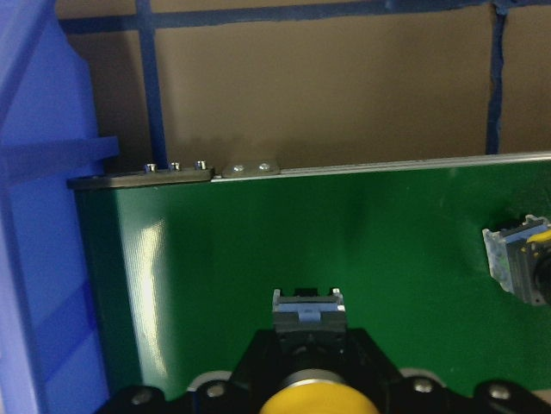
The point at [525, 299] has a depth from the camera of 21 centimeters.
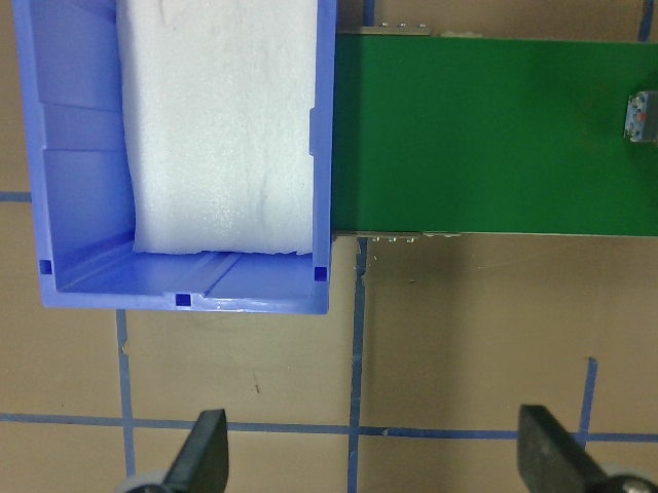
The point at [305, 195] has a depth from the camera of 42 centimeters.
